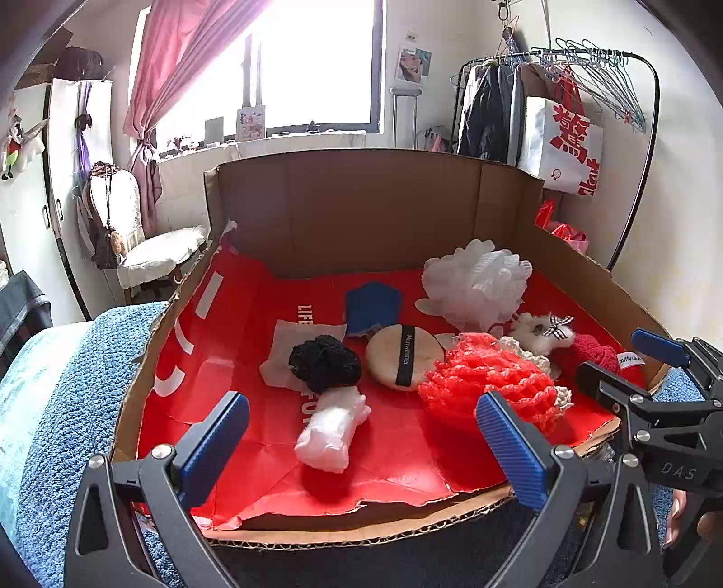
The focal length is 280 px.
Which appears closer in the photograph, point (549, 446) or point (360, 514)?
point (549, 446)

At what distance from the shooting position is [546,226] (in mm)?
738

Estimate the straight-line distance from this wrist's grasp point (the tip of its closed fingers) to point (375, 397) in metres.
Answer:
0.046

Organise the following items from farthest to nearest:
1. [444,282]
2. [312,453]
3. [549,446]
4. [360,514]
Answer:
[444,282], [312,453], [360,514], [549,446]

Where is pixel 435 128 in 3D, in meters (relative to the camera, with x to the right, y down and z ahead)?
(0.444, -1.126, 1.363)

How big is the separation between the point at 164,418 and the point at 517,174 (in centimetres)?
39.2

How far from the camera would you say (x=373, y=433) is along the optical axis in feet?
0.497

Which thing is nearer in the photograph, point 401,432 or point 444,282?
point 401,432

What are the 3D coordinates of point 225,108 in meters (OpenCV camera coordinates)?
(-0.868, -1.308, 1.238)

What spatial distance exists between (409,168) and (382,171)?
0.094 feet

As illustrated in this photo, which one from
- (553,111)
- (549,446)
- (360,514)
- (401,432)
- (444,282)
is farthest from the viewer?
(553,111)

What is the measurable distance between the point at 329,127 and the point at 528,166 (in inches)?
48.71

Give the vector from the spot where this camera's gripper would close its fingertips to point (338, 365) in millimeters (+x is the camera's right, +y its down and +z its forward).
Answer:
(-14, -6, 25)

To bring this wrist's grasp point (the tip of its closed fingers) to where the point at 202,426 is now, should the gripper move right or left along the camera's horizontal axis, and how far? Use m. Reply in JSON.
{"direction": "left", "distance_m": 0.054}

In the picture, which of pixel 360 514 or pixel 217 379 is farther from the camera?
pixel 217 379

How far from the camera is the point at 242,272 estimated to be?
0.822ft

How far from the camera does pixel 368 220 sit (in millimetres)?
277

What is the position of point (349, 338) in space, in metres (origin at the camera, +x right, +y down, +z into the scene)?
(-0.010, 0.018, 0.214)

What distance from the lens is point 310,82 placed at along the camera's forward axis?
1266mm

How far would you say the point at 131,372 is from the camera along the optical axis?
171mm

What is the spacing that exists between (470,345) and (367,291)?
132 millimetres

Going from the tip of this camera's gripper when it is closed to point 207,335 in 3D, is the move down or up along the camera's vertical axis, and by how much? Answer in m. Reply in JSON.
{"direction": "up", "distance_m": 0.020}

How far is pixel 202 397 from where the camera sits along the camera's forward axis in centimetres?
13.9

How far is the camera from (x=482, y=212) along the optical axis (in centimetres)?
29.1

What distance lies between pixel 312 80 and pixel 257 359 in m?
1.857

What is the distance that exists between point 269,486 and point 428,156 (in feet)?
0.995

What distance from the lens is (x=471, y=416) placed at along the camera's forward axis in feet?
0.399
